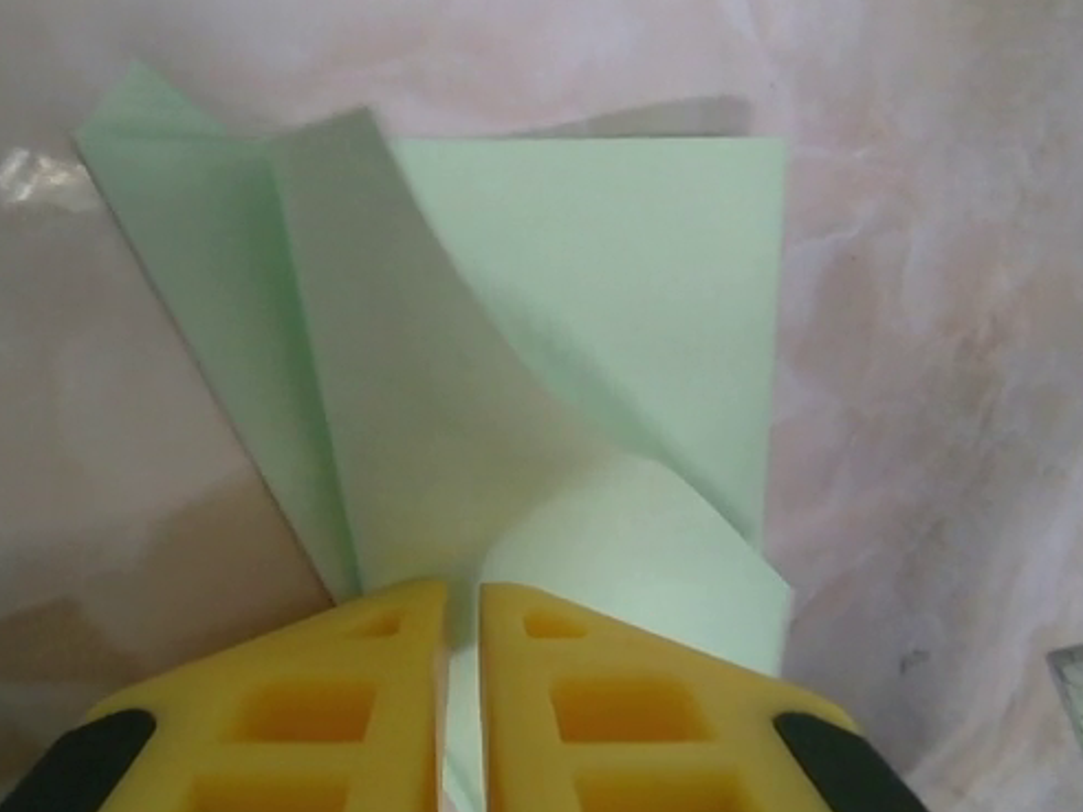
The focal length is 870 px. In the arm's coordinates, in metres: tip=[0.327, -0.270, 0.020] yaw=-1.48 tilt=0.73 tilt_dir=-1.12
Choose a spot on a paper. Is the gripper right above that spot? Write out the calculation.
Paper: at (606, 258)
Where the gripper would land: (436, 602)
Offset right in the image ≈ 0.024 m
Offset up in the image ≈ 0.037 m
Image right, in the arm's axes = (cos(yaw), sin(yaw)) = (cos(-1.48), sin(-1.48)) = (0.091, -0.996)
Image up, in the arm's axes = (-sin(yaw), cos(yaw)) = (0.996, 0.091)
Move = offset right × image right + offset up × image up = 0.024 × (0.091, -0.996) + 0.037 × (0.996, 0.091) = (0.039, -0.021) m
Goal = tip + move = (0.327, -0.270) + (0.039, -0.021) = (0.366, -0.291) m
Length of the move = √(0.039² + (-0.021)²) = 0.044 m
Lined up (within 0.02 m)? 0.044 ≥ 0.02, so no
